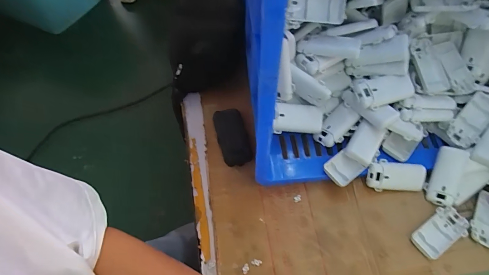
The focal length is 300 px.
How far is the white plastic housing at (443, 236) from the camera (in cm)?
47.6
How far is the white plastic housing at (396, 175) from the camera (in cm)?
50.4
